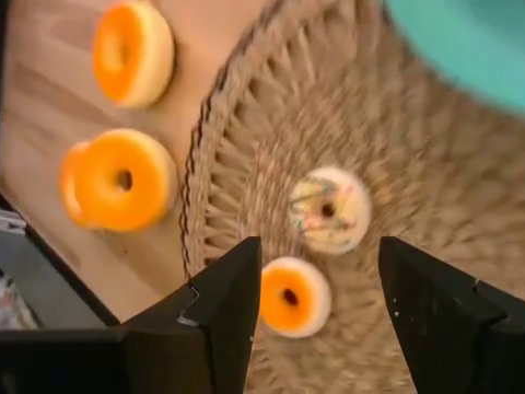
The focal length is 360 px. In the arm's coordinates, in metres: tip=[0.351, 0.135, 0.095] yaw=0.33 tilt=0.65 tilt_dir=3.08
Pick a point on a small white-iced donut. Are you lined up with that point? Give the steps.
Small white-iced donut: at (330, 198)
Going straight down, the gripper lands at: (418, 210)
Offset right in the picture ~ -0.040 m
Offset up in the picture ~ 0.005 m
Picture right, in the arm's axes = (cos(yaw), sin(yaw)) = (cos(0.33), sin(0.33)) = (0.946, 0.324)
Picture up, in the arm's axes = (-sin(yaw), cos(yaw)) = (-0.324, 0.946)
Move = offset right * picture right + offset up * picture up = -0.040 * (0.946, 0.324) + 0.005 * (-0.324, 0.946) = (-0.039, -0.008) m
Goal = tip + move = (0.351, 0.135) + (-0.039, -0.008) = (0.312, 0.127) m
Distance to move = sqrt((-0.039)**2 + (-0.008)**2) = 0.040 m
Lined up (within 0.02 m)? 0.040 >= 0.02, so no
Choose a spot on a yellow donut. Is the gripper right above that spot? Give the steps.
Yellow donut: at (133, 42)
Going straight down, the gripper lands at: (418, 210)
Offset right in the picture ~ -0.207 m
Offset up in the picture ~ 0.111 m
Picture right, in the arm's axes = (cos(yaw), sin(yaw)) = (cos(0.33), sin(0.33)) = (0.946, 0.324)
Picture up, in the arm's axes = (-sin(yaw), cos(yaw)) = (-0.324, 0.946)
Move = offset right * picture right + offset up * picture up = -0.207 * (0.946, 0.324) + 0.111 * (-0.324, 0.946) = (-0.232, 0.038) m
Goal = tip + move = (0.351, 0.135) + (-0.232, 0.038) = (0.119, 0.173) m
Distance to move = sqrt((-0.232)**2 + 0.038**2) = 0.235 m
Lined up (within 0.02 m)? 0.235 >= 0.02, so no
